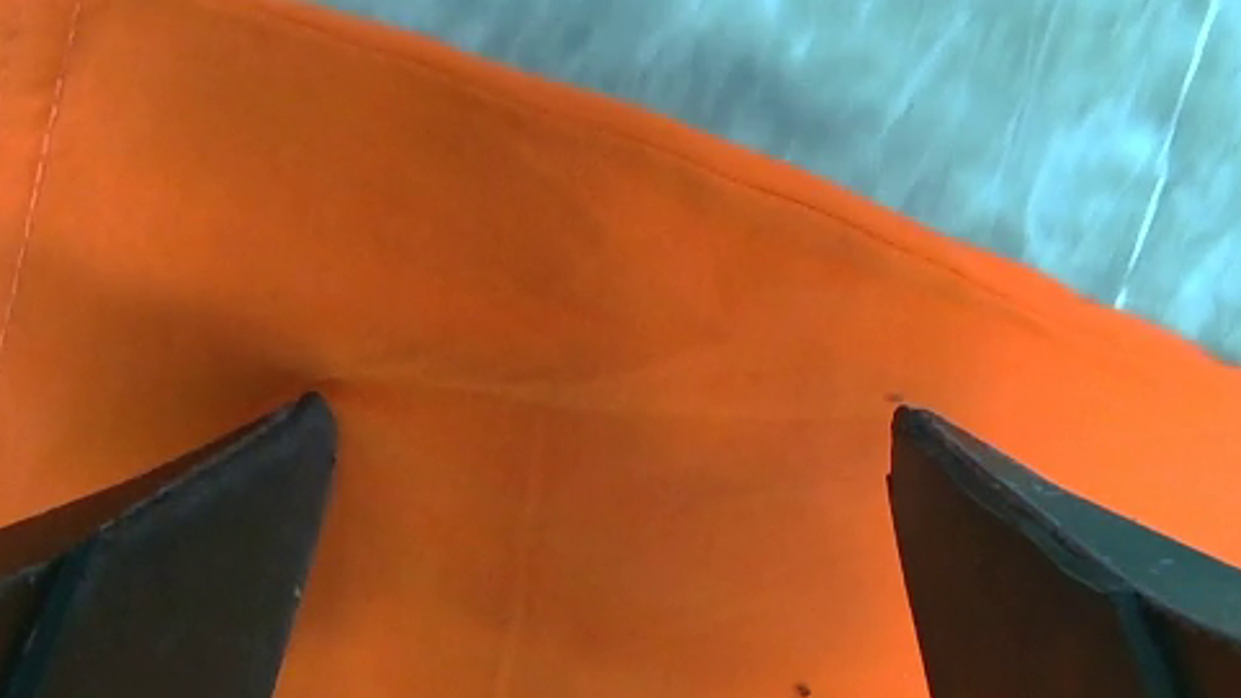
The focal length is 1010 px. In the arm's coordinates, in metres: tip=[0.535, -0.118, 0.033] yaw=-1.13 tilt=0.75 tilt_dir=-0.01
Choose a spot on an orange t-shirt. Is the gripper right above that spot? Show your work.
Orange t-shirt: at (596, 531)
Where the gripper would land: (572, 395)
Error right in the image ≈ 0.005 m
Error up in the image ≈ -0.025 m
Image right, in the arm's axes = (cos(yaw), sin(yaw)) = (cos(-1.13), sin(-1.13)) = (0.427, -0.904)
Image up, in the arm's axes = (-sin(yaw), cos(yaw)) = (0.904, 0.427)
Move = error right · image right + error up · image up = 0.005 · (0.427, -0.904) + (-0.025) · (0.904, 0.427) = (-0.020, -0.015) m
New position = tip + move = (0.535, -0.118) + (-0.020, -0.015) = (0.515, -0.133) m
Length of the move = √((-0.020)² + (-0.015)²) = 0.025 m
Lined up (within 0.02 m)? 0.025 ≥ 0.02, so no
